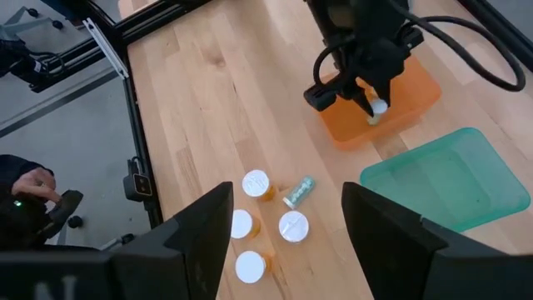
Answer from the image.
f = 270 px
Input: In which lateral direction, left or right, does the wide white cap near (x=251, y=265) sit relative to the gripper?
Output: left
Input: In the gripper's own frame, where vertically is the wide white cap near (x=251, y=265) compared with the gripper's line of pointing? In cm, please. Use signs: + is up.
Output: -24.8
Input: How far must you still advance to be level with the wide white cap near (x=251, y=265)? In cm, please.
Output: 22.2
